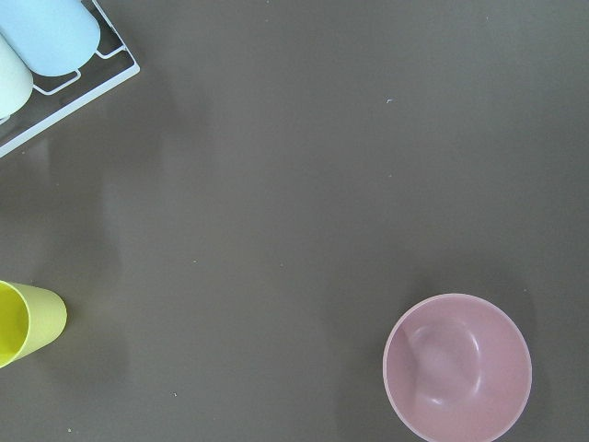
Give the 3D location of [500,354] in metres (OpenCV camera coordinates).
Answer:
(0.200, 0.128, 0.418)

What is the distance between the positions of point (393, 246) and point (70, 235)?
0.339m

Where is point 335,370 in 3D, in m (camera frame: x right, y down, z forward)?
(0.041, 0.150, 0.436)

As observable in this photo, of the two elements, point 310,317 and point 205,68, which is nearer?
point 310,317

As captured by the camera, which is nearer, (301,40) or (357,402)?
(357,402)

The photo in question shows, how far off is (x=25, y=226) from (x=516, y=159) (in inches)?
20.91

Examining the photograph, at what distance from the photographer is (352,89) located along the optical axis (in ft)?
1.559

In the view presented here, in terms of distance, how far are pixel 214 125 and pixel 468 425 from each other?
0.397 meters

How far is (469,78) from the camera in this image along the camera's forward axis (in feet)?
1.575

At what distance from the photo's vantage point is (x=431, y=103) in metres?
0.475

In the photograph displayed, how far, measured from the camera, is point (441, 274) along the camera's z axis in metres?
0.452

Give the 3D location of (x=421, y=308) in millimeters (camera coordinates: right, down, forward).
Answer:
(123, 81, 413)

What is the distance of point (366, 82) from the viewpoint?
47.7 centimetres

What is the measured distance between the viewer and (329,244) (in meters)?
0.452

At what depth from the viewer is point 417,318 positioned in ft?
1.423

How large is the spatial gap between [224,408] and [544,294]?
1.157ft

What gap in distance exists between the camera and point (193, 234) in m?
0.450

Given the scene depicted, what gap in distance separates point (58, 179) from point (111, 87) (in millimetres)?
115

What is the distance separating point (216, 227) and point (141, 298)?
0.346 feet

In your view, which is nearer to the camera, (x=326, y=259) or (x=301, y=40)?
(x=326, y=259)

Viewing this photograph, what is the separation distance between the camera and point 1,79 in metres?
0.343
